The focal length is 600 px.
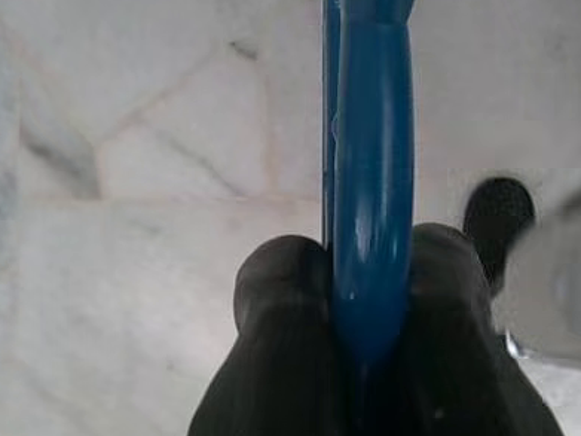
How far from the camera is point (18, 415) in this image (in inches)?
29.05

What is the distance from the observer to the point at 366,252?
0.221ft

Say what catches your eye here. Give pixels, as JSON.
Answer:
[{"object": "blue hanger", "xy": [370, 106]}]

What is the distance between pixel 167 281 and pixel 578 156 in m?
0.459

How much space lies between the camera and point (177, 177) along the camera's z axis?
0.672m

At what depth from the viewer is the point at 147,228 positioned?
685mm

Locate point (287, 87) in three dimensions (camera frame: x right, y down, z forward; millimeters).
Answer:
(-3, -135, 630)

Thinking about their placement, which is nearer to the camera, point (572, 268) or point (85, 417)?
point (572, 268)

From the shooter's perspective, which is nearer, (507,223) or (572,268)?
(572,268)

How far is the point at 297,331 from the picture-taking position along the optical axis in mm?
67

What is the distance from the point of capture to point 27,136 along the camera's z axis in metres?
0.698

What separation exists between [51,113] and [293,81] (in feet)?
0.928

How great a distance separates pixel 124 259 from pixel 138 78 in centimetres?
20.5

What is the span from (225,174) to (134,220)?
12.1 cm

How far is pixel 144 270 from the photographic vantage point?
690mm

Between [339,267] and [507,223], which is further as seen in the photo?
[507,223]

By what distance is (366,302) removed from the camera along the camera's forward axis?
0.068 meters

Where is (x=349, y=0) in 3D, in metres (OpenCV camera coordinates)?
(0.007, -0.024, 0.068)
